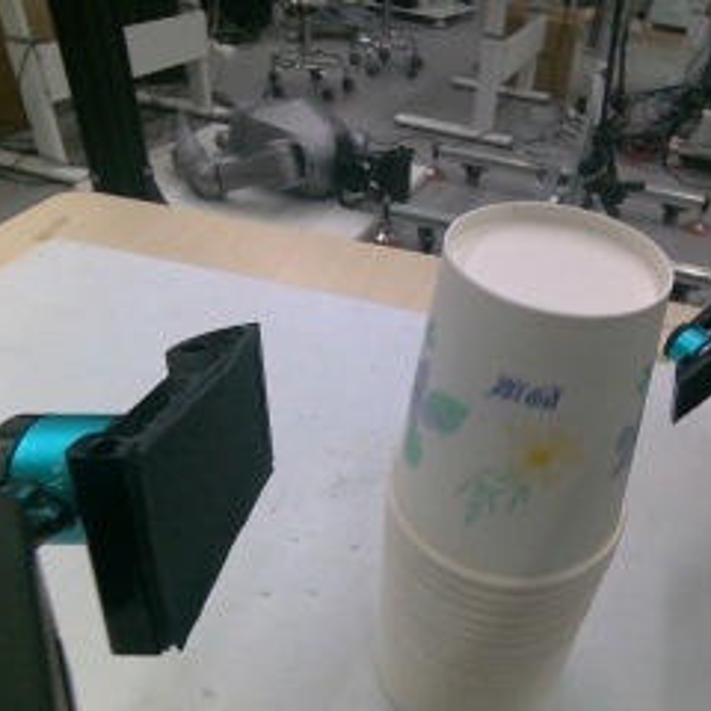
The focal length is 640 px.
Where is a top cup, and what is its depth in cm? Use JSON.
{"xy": [537, 386], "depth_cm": 13.6}
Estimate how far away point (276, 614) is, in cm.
25.8
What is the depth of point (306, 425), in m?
0.346
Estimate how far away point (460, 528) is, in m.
0.161
